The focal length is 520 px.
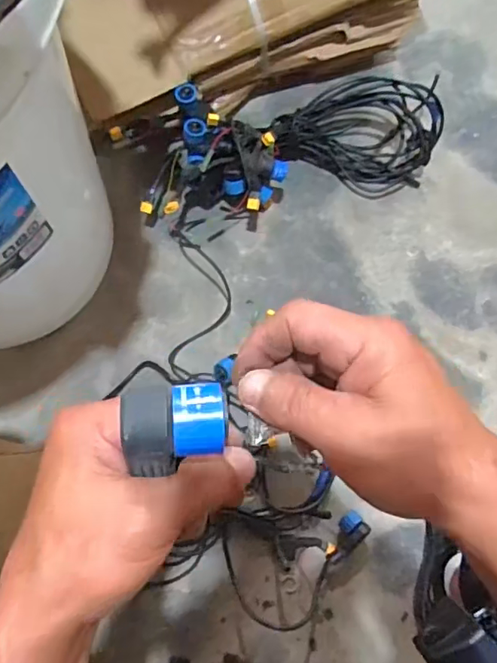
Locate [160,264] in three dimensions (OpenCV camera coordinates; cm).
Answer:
(-13.6, -10.3, 79.4)

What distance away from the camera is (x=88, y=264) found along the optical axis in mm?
743

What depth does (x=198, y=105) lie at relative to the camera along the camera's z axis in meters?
0.769

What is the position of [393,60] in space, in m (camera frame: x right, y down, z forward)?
(0.247, -0.461, 0.882)

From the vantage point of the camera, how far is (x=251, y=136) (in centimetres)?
73.9

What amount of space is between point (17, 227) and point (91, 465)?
33.3 cm

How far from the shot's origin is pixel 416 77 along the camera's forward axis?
0.881m

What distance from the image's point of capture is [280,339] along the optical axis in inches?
9.46

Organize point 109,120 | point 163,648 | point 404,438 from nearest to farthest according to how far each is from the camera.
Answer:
point 404,438 < point 163,648 < point 109,120

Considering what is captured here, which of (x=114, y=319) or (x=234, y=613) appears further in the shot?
(x=114, y=319)

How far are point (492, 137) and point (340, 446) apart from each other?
0.833 meters

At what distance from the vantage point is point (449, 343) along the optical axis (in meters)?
0.769

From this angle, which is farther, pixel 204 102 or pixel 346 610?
pixel 204 102

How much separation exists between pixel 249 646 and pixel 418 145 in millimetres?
754

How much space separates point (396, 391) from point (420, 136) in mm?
677

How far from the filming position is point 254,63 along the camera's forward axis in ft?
2.541

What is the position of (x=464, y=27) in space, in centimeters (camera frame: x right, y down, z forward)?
(38.3, -53.8, 91.6)

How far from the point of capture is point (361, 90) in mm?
776

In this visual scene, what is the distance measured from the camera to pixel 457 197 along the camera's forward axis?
83.2cm

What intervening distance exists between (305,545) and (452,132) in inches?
27.15

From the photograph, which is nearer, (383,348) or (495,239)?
(383,348)

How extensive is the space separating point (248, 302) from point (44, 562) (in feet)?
1.961

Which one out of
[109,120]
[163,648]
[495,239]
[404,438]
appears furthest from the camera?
[495,239]
